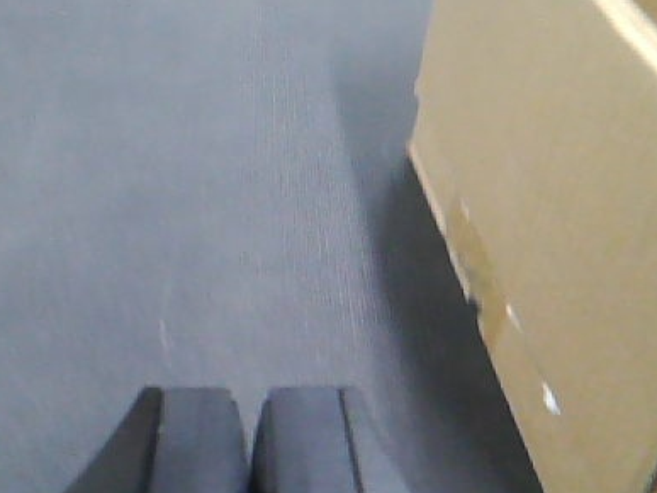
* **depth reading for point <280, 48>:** 64.0 cm.
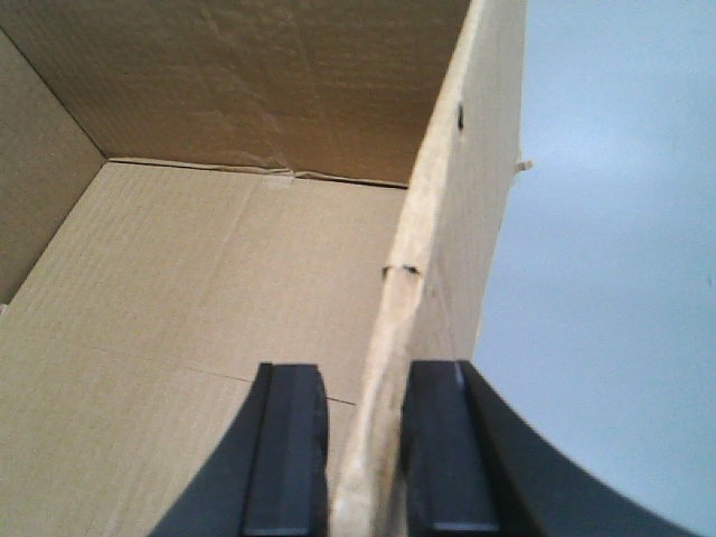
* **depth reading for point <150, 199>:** 39.6 cm.
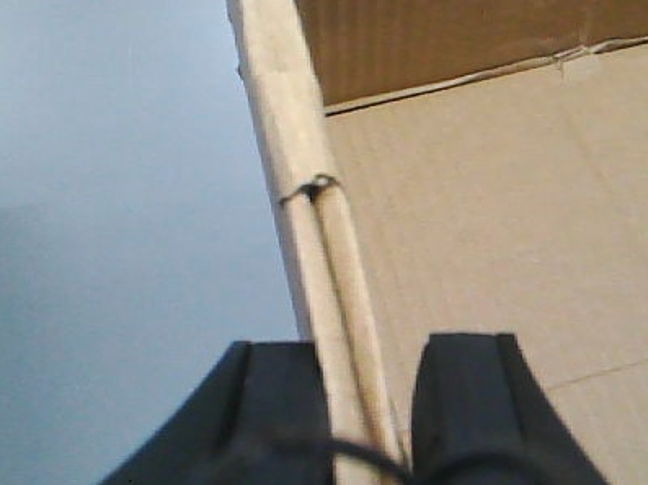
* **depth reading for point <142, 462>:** 8.5 cm.
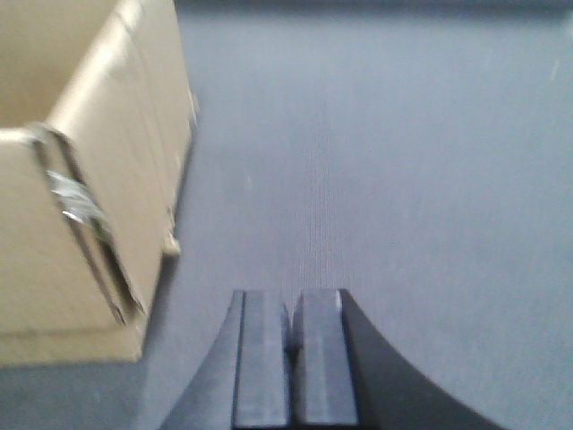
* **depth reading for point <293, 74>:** 67.4 cm.
